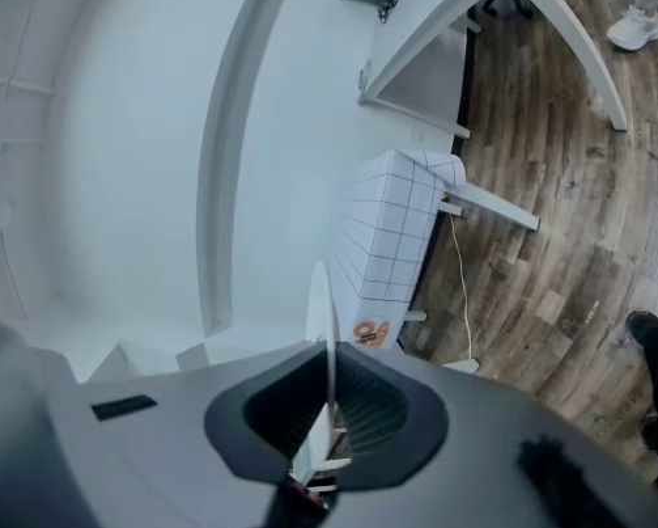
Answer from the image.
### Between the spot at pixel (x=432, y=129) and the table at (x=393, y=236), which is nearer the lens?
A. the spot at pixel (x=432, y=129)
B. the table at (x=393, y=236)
B.

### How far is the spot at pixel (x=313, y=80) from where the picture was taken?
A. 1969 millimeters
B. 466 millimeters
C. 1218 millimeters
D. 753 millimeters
D.

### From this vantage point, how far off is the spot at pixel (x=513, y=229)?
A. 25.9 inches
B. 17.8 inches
A.

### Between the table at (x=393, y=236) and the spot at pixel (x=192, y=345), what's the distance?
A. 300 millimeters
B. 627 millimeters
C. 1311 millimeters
C.

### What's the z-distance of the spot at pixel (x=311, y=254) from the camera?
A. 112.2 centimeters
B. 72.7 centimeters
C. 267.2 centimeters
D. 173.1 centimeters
A.

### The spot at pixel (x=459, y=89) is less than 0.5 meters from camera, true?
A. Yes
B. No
B.

